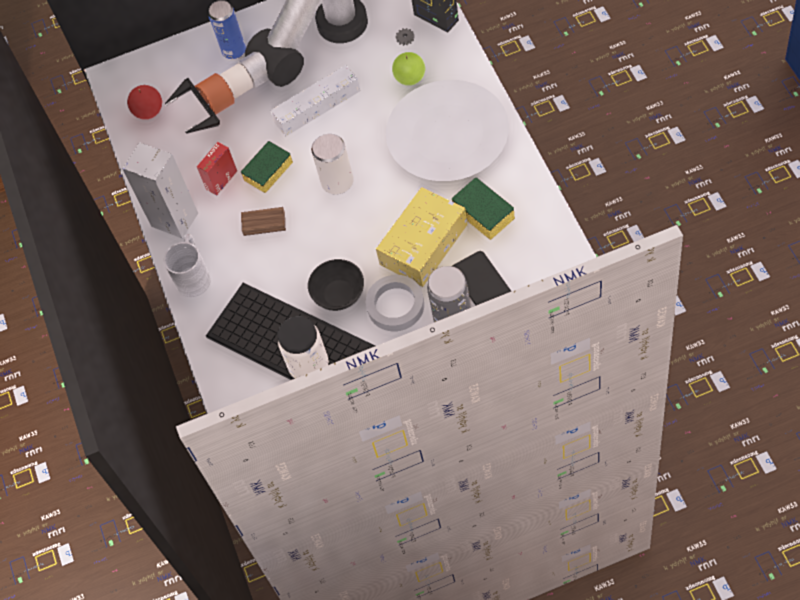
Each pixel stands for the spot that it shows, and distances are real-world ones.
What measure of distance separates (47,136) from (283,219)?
572mm

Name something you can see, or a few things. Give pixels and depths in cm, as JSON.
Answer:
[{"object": "sponge", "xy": [484, 208], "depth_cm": 276.4}, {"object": "box", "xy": [217, 168], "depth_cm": 285.0}]

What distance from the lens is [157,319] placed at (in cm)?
386.4

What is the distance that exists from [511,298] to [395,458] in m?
0.43

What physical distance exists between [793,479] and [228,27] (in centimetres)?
169.1

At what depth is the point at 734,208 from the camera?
382.5 centimetres

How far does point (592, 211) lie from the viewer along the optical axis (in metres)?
3.87

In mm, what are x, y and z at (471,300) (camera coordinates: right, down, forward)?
(134, 1, 2717)

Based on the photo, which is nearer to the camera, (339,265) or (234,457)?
(234,457)

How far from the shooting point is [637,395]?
8.592 ft

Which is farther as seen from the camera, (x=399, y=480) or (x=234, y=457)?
(x=399, y=480)

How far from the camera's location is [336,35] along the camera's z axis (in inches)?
118.99

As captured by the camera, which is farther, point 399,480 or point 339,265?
point 339,265

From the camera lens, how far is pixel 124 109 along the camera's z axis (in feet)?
9.95

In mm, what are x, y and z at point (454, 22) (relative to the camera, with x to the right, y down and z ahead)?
(114, -580, 3029)

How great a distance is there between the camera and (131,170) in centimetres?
269.4

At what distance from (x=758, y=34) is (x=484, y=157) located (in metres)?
1.57

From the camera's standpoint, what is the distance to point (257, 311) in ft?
8.99
